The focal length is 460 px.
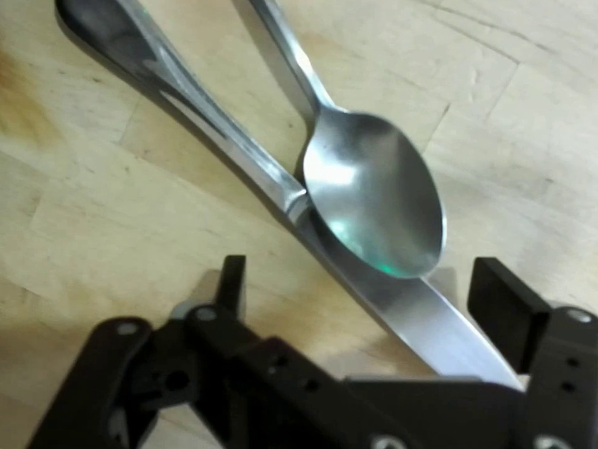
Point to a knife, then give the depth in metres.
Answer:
(443, 331), 0.180 metres

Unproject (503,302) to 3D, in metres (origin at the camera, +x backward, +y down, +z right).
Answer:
(-0.143, 0.024, 0.062)

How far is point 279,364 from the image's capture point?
0.09 metres

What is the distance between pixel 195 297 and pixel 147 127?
2.71 inches

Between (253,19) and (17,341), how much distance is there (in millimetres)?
160

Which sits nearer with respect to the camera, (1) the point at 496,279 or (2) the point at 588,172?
(1) the point at 496,279

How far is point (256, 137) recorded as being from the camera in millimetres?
173

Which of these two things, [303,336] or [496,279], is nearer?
[496,279]

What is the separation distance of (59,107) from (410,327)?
6.28 inches

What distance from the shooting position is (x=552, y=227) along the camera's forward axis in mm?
177

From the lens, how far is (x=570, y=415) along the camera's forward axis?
78 mm

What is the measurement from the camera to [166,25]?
0.17m

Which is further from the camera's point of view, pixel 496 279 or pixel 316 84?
pixel 316 84

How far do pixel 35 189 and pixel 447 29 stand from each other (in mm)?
167

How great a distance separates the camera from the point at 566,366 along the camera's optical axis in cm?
9.4

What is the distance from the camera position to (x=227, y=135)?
0.17 m

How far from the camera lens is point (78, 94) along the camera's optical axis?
0.17 m

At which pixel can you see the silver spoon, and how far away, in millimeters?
(377,192), 169 millimeters

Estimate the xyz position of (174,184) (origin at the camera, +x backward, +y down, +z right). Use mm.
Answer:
(-175, -16, -48)
